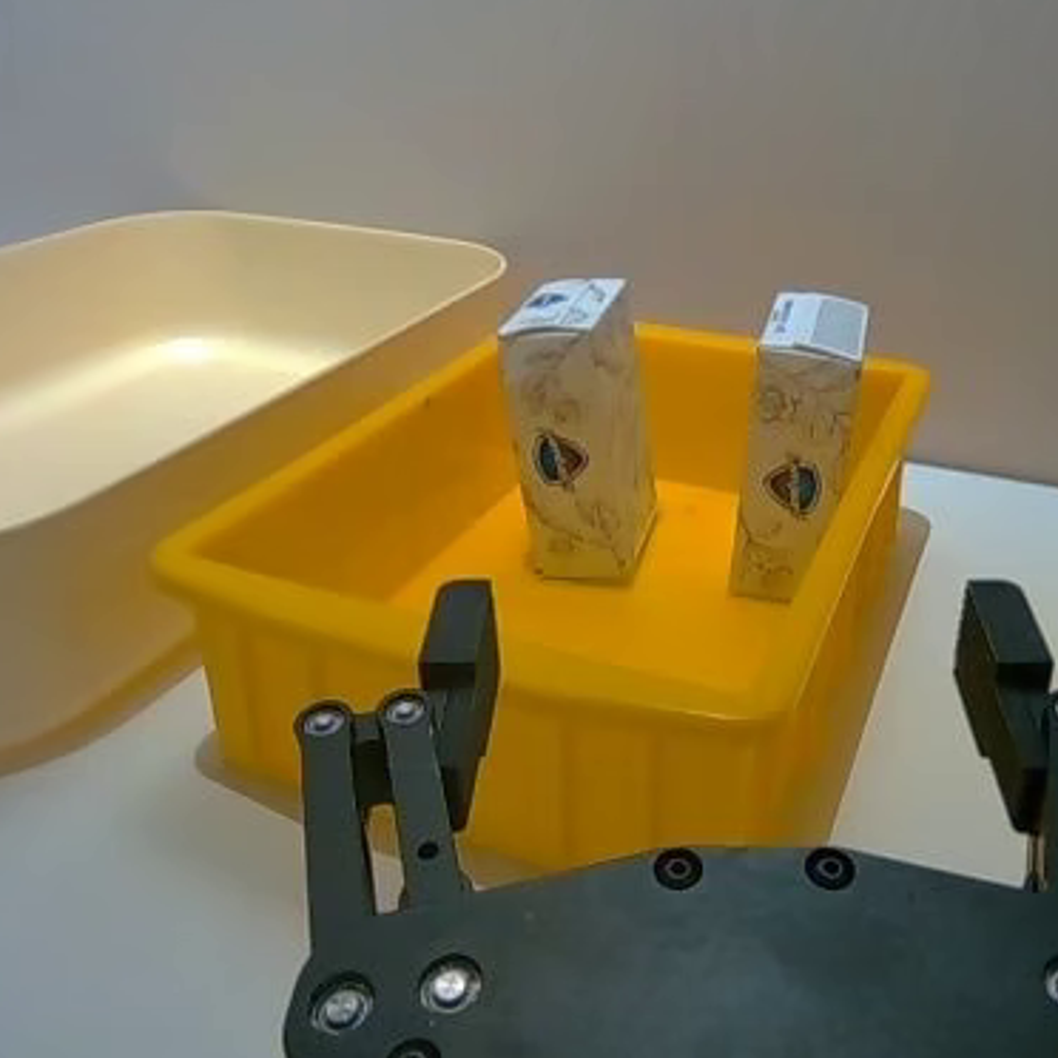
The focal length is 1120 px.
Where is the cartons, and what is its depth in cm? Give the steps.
Position in the image: (578, 425)
Opposite edges: (558, 279), (599, 581)
Apparent size = √((599 − 558)² + (581 − 279)²) = 305 px
Physical size ≈ 11.2 cm
Distance from the camera = focal length × physical size ÷ apparent size = 1120 × 11.2 ÷ 305 = 41.1 cm
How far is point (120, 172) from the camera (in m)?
0.658
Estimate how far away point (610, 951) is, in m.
0.110
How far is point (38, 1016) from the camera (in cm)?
25.4
